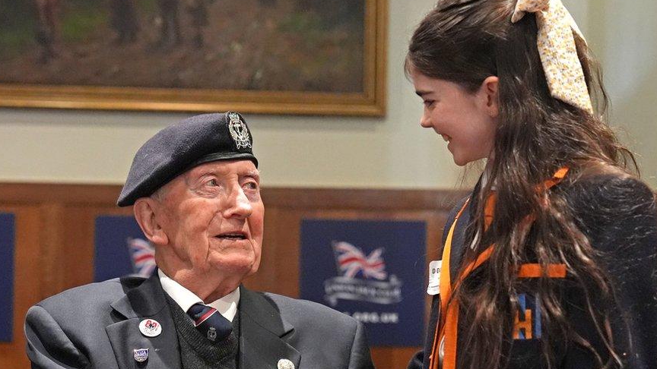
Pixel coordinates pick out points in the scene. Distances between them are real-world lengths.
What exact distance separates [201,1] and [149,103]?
2.05ft

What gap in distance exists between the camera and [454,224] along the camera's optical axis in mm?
4198

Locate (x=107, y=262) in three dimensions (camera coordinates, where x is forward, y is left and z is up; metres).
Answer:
(9.30, 1.15, -0.41)

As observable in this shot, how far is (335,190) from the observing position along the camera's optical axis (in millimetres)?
9484

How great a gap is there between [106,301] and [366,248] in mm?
4830

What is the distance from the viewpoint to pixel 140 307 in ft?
15.3

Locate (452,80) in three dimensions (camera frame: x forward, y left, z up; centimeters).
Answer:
(379, -26, 22)

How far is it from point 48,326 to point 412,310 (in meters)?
5.12

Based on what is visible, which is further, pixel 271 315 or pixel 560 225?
pixel 271 315

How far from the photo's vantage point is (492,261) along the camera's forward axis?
11.7 ft

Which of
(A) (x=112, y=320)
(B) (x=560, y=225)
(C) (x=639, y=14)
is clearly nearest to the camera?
(B) (x=560, y=225)

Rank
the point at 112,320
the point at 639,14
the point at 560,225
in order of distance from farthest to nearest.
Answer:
the point at 639,14
the point at 112,320
the point at 560,225

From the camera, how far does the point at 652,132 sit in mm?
9342

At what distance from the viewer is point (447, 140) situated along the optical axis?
401cm

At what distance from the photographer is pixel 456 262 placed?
390cm

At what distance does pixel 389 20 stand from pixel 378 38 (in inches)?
5.7

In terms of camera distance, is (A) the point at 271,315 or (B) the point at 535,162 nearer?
(B) the point at 535,162

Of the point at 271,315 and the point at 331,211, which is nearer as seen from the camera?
the point at 271,315

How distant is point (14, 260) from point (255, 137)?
1.43 m

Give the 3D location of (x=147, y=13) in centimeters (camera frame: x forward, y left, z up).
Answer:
(953, 97, 92)

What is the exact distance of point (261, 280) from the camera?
30.9ft

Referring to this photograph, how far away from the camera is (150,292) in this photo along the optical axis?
473 cm

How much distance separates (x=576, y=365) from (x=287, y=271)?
6.09 metres
